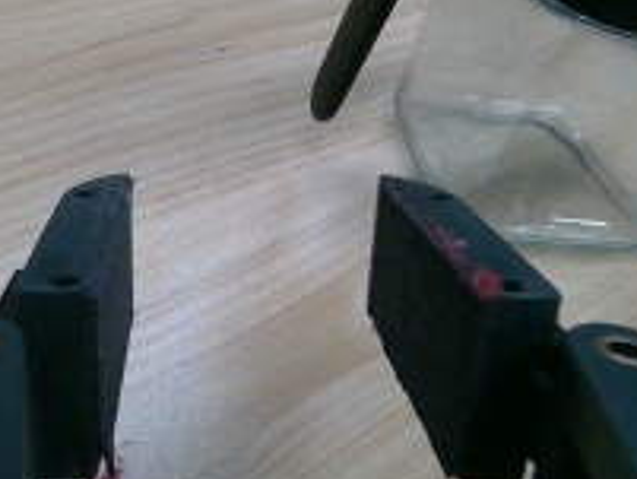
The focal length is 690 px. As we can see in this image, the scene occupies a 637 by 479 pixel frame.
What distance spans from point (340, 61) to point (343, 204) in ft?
0.127

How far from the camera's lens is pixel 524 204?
0.211 metres

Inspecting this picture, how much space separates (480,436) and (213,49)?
18.3 centimetres

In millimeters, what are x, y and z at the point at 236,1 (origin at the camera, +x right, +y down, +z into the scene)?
(-32, -91, 258)

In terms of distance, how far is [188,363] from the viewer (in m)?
0.146

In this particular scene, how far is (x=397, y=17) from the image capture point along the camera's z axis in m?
0.281

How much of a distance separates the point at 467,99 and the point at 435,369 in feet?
0.398

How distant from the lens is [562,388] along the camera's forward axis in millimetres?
74

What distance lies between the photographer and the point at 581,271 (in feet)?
0.655

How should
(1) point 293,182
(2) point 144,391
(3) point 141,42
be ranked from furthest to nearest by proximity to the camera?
(3) point 141,42
(1) point 293,182
(2) point 144,391

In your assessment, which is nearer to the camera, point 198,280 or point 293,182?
point 198,280

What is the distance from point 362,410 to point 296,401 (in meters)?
0.014

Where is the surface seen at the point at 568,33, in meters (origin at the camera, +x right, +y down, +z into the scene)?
(0.053, -0.045, 0.157)

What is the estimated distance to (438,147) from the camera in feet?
0.679

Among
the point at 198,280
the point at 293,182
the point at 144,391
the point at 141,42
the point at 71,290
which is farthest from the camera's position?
the point at 141,42

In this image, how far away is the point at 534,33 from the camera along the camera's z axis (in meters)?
0.165

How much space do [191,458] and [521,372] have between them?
0.249 feet

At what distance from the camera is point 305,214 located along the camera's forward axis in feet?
0.614

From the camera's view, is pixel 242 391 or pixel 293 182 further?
pixel 293 182

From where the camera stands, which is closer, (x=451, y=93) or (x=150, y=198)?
(x=150, y=198)

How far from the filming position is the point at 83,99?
196mm

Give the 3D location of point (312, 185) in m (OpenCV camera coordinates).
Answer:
(-0.003, -0.015, 0.196)

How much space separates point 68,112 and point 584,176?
5.65 inches
